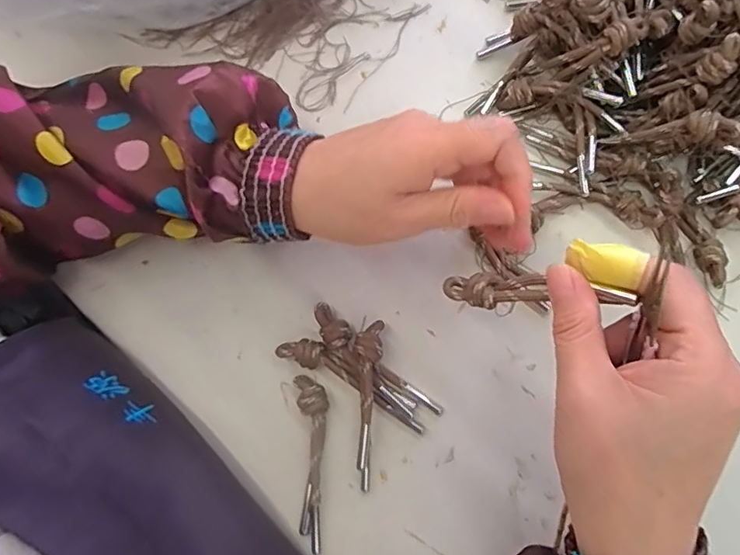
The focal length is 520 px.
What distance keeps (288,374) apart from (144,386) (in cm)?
7.5

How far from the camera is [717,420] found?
0.16 metres

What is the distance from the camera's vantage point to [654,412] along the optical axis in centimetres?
17.0

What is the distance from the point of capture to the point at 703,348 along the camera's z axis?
0.556 feet

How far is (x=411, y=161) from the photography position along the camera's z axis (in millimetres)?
224

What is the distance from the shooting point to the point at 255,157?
0.826ft

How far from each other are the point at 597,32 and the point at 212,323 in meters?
0.28

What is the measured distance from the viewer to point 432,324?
12.06 inches

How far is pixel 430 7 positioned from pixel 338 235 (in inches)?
8.14

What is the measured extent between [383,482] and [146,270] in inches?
7.63

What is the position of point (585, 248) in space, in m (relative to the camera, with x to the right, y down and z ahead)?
(0.087, -0.012, 0.203)

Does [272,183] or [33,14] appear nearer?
[272,183]

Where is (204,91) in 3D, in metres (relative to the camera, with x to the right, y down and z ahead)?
(-0.075, -0.086, 0.247)

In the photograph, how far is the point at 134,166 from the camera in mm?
268

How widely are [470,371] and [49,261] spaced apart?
26.3 cm

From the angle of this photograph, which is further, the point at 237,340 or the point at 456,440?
the point at 237,340

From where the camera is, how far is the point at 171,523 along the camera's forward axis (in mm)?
250

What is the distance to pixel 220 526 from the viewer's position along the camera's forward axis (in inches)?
10.19

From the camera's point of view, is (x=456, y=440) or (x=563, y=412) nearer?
(x=563, y=412)

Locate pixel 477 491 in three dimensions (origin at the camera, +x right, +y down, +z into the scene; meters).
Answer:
(0.059, 0.115, 0.281)

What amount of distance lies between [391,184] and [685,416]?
0.14 m

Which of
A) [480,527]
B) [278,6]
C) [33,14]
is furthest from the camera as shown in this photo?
[278,6]

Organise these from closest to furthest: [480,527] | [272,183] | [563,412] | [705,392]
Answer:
[705,392] < [563,412] < [272,183] < [480,527]
